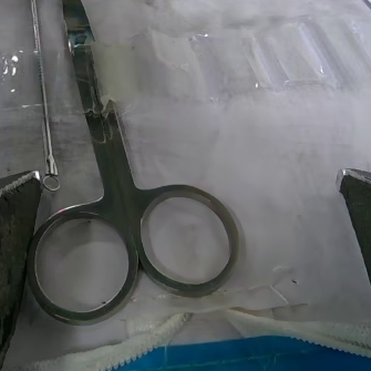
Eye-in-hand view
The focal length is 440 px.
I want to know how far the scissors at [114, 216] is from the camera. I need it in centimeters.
About 9.9 cm
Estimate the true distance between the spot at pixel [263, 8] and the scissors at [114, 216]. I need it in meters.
About 0.095 m
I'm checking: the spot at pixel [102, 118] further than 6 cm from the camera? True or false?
True
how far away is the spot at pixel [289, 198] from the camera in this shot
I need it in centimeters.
About 10.5 cm
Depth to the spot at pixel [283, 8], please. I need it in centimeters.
About 14.8 cm
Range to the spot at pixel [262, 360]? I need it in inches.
About 3.3 in
